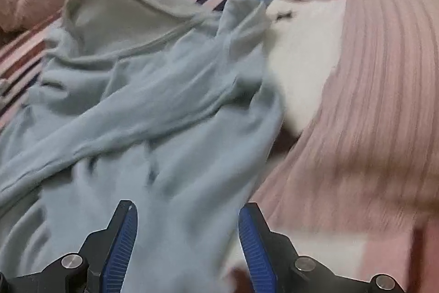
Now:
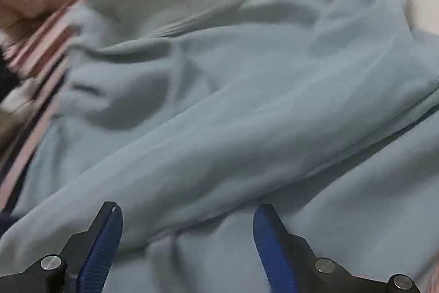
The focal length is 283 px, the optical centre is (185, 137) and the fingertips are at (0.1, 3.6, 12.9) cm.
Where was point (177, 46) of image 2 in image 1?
[117, 64]
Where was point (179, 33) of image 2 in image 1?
[124, 56]
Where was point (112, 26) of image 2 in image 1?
[78, 46]
